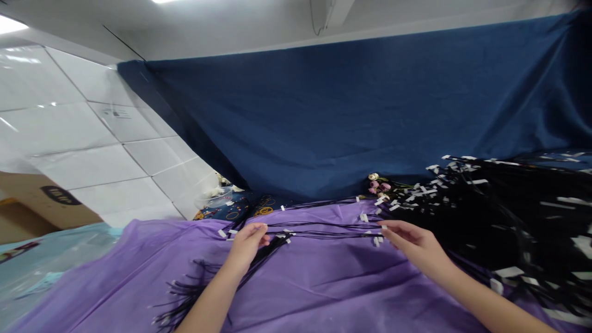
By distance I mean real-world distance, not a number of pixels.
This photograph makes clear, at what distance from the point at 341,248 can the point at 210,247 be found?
345mm

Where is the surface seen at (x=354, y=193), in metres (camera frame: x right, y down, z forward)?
(0.193, 0.139, 0.535)

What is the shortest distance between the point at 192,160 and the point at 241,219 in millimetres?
398

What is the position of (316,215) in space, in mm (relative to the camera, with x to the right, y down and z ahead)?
(46, 207, 452)

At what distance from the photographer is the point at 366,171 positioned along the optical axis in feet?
1.76

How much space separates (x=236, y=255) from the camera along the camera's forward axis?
268 millimetres

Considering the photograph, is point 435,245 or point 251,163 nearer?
point 435,245

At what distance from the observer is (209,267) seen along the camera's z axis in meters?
0.34

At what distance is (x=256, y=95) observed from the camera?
491 millimetres

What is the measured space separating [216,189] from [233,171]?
0.22 m

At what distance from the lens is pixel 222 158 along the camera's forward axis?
1.858 feet

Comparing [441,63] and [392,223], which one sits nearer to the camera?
[392,223]

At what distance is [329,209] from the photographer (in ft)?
1.58

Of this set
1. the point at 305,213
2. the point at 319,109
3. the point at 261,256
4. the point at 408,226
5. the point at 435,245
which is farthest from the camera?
the point at 319,109

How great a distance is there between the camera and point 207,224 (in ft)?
1.64

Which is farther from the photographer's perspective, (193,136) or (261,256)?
(193,136)

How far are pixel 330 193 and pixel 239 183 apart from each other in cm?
41.2

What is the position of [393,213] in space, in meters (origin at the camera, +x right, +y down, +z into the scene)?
(0.265, 0.185, 0.419)

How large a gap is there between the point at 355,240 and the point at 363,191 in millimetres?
236

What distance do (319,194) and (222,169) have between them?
41.5cm

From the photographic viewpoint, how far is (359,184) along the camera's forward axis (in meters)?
0.53

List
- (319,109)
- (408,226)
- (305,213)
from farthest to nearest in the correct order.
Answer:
1. (319,109)
2. (305,213)
3. (408,226)

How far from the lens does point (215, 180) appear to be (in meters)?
0.77
